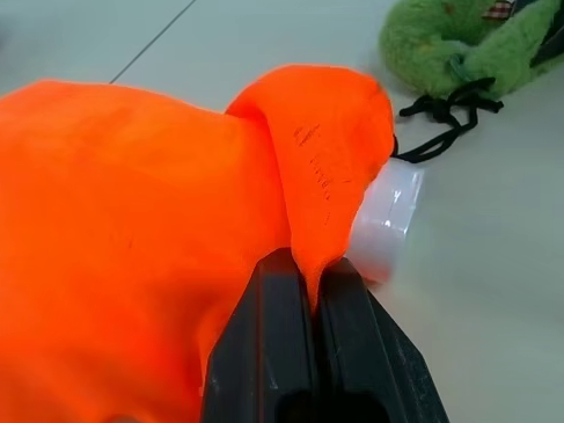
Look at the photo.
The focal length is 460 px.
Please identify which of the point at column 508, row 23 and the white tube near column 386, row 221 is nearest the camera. white tube near column 386, row 221
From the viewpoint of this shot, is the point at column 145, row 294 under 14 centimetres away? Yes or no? yes
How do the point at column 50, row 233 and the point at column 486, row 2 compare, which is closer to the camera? point at column 50, row 233
